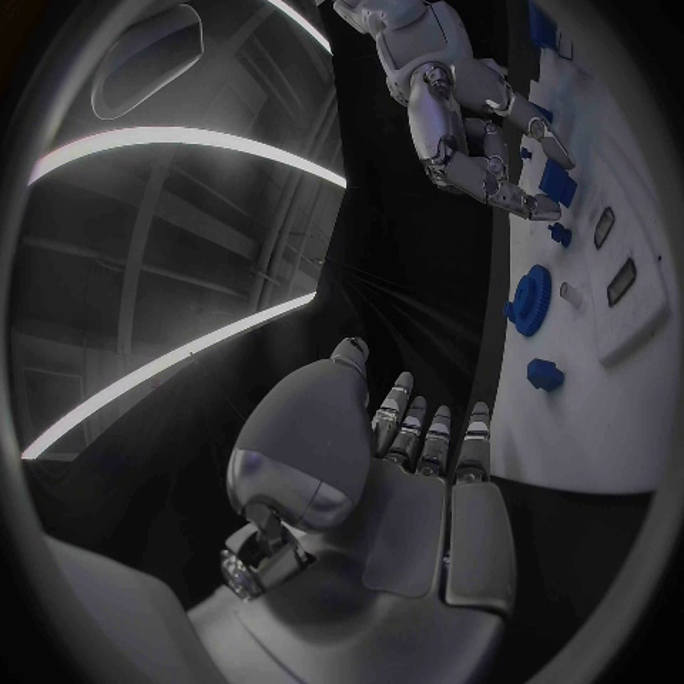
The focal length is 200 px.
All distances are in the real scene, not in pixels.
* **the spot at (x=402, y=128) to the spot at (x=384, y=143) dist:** 6 inches
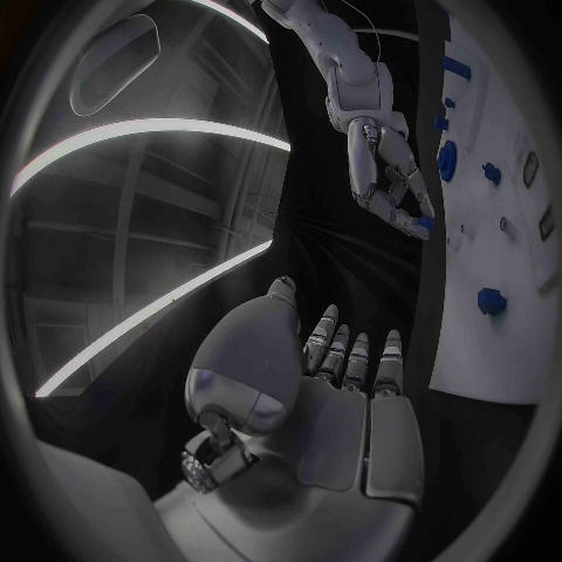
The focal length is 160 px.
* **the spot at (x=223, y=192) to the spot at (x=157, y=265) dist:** 52 inches
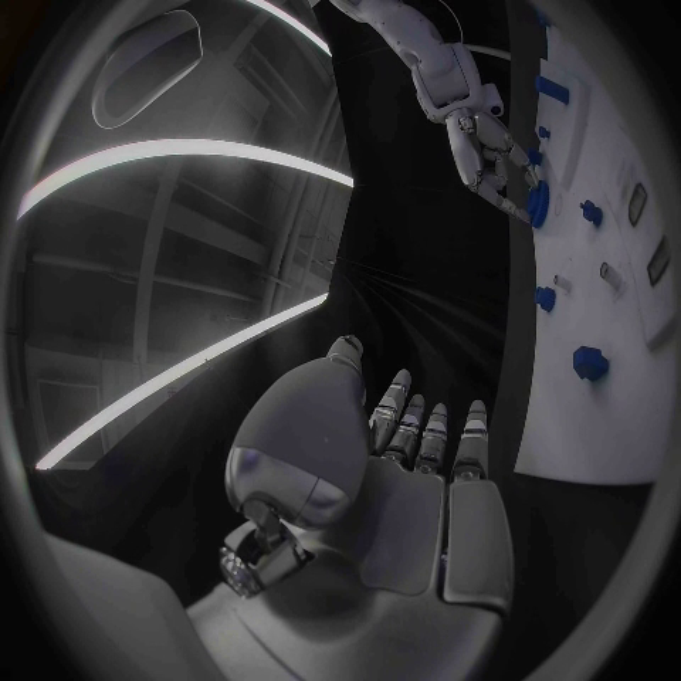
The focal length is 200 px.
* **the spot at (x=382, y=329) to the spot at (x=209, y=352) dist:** 47 inches
